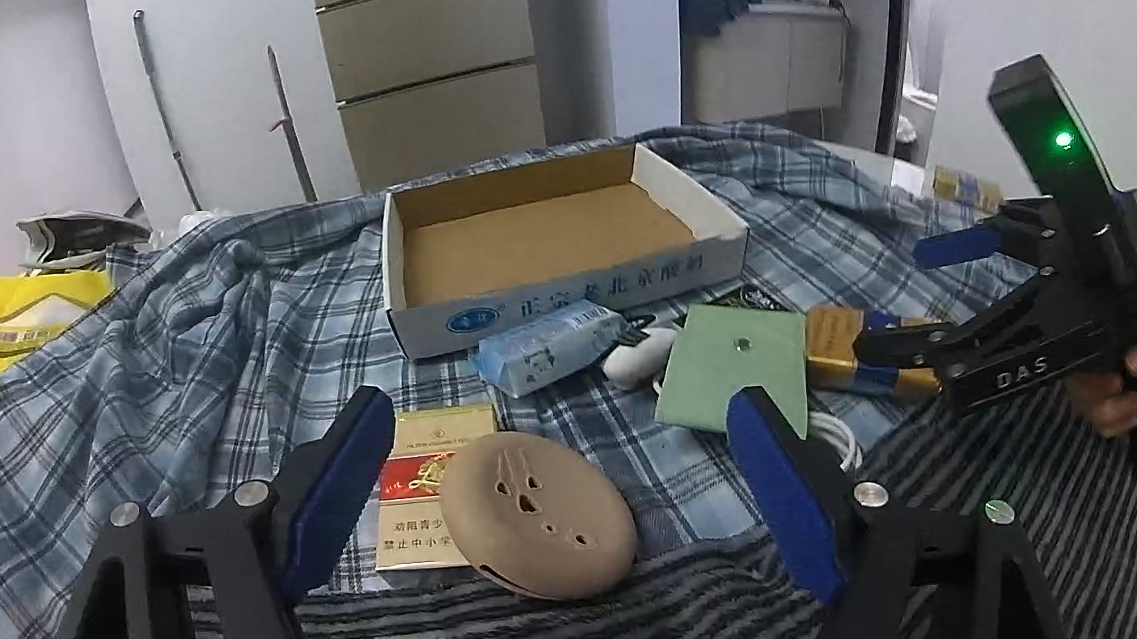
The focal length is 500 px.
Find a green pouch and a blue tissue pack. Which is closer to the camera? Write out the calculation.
Green pouch: pixel (732, 371), depth ≈ 23.0 cm
Blue tissue pack: pixel (552, 353), depth ≈ 25.5 cm
Depths: 23.0 < 25.5
Answer: green pouch
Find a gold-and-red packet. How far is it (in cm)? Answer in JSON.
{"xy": [423, 479], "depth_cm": 20.0}
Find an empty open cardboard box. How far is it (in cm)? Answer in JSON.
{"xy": [561, 238], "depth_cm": 41.1}
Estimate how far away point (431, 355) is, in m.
0.296
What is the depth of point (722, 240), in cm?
32.0
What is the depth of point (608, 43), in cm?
136.5
